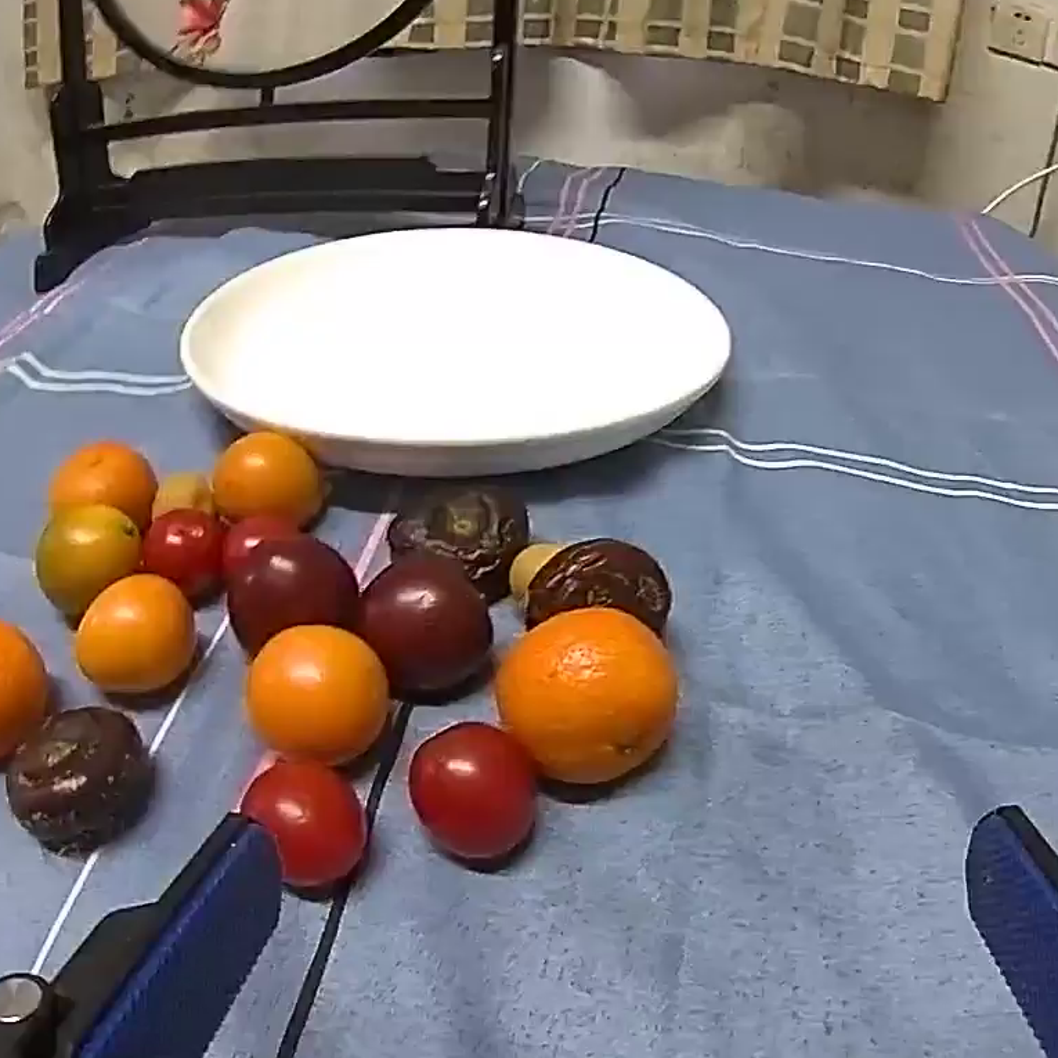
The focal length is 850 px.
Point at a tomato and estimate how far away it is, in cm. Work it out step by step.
Pixel: (473, 787)
Edges: (445, 731), (507, 855)
Size in pixels = √((507 − 445)² + (855 − 731)²) = 139 px
True size ≈ 3.3 cm
Depth = focal length × true size / size in pixels = 850 × 3.3 / 139 = 20.2 cm
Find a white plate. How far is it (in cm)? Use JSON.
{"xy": [404, 350], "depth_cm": 40.2}
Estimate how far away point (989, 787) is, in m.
0.217
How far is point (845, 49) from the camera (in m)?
0.904
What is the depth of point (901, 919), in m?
0.189
